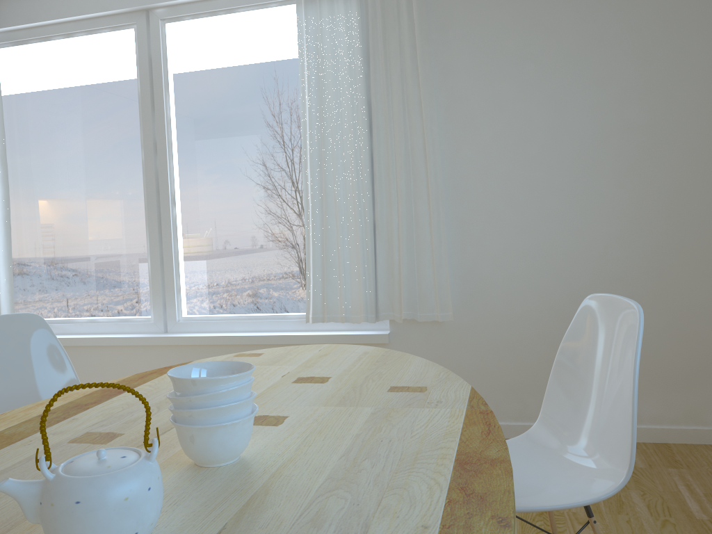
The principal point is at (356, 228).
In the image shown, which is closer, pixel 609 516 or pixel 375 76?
pixel 609 516

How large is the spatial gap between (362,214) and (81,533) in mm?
2509

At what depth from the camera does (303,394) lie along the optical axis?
1461 millimetres

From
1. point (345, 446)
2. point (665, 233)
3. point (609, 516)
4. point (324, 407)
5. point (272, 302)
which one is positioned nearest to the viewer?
point (345, 446)

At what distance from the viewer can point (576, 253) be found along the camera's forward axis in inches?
119

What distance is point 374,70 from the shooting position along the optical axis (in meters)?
3.17

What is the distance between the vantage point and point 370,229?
10.4 feet

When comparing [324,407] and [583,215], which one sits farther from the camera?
[583,215]

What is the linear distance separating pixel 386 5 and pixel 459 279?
4.79ft

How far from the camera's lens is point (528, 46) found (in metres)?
3.06

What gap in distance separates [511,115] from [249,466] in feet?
8.08

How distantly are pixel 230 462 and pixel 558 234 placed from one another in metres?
2.36

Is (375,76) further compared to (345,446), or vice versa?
(375,76)

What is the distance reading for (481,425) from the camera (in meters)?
1.17

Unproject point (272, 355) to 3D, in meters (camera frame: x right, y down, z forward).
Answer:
(-0.26, 0.40, 1.93)

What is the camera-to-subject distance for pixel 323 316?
326 centimetres

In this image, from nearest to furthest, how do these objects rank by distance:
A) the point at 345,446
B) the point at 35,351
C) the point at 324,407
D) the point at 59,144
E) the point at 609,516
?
the point at 345,446 → the point at 324,407 → the point at 35,351 → the point at 609,516 → the point at 59,144

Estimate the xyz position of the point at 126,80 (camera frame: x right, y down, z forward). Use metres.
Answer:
(-1.39, -0.89, 3.72)

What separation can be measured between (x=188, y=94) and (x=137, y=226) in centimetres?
85

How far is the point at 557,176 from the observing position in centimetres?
304

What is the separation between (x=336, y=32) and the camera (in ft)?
10.6

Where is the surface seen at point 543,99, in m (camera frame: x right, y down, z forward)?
(0.93, -0.64, 3.05)

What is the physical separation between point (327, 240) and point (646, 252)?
157 centimetres
